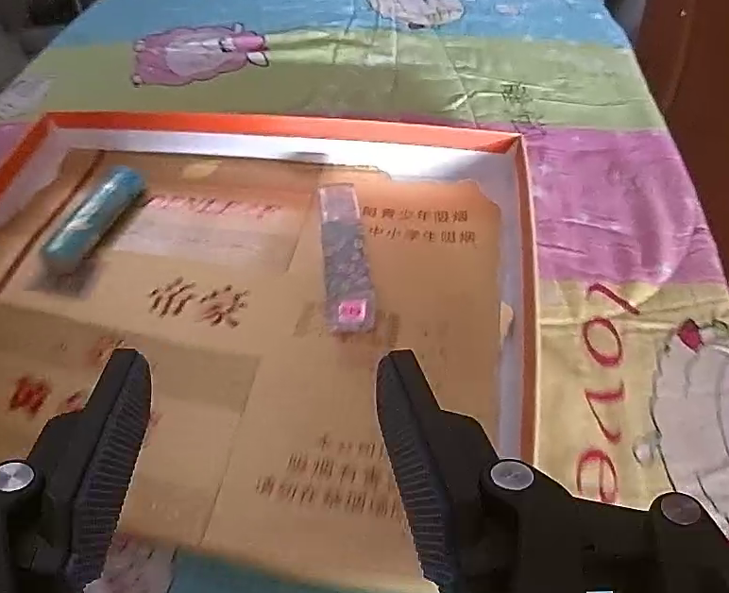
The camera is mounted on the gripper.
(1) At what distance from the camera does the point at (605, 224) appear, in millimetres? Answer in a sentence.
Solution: Along the camera's viewing axis, the point at (605, 224) is 303 mm out.
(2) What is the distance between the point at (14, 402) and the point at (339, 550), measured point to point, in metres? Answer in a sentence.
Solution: The point at (14, 402) and the point at (339, 550) are 0.160 m apart.
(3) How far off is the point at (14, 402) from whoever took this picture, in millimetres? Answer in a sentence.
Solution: From where the picture was taken, the point at (14, 402) is about 233 mm away.
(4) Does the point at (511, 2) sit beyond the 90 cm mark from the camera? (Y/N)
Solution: N.
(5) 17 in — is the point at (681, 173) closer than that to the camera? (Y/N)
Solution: Y.
